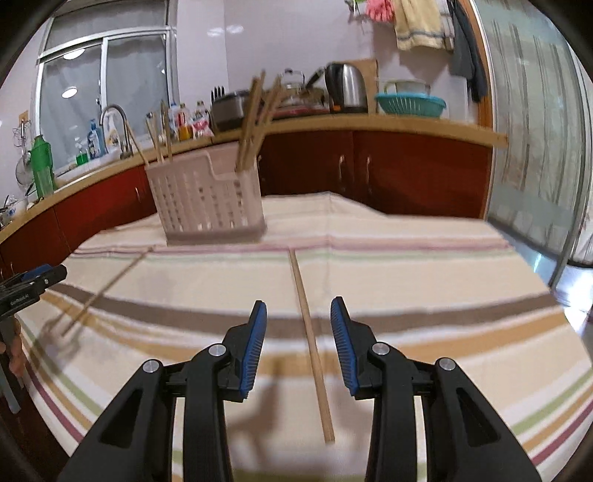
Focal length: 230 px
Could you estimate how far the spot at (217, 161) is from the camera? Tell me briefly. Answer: In camera coordinates, the spot at (217, 161) has a depth of 33.2 centimetres.
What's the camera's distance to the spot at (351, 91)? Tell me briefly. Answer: The distance between the lens and the spot at (351, 91) is 63.9 centimetres.
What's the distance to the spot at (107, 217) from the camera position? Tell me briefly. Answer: The z-distance from the camera to the spot at (107, 217) is 64.4 centimetres.
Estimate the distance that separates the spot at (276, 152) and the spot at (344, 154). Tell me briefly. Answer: Measured in 3D, the distance from the spot at (276, 152) to the spot at (344, 154) is 26.5 centimetres.
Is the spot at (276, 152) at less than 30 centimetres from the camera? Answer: No.
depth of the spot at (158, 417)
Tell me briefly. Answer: The distance from the camera to the spot at (158, 417) is 4.6 centimetres.
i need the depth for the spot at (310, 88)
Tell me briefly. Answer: Seen from the camera, the spot at (310, 88) lies at a depth of 78.2 centimetres.
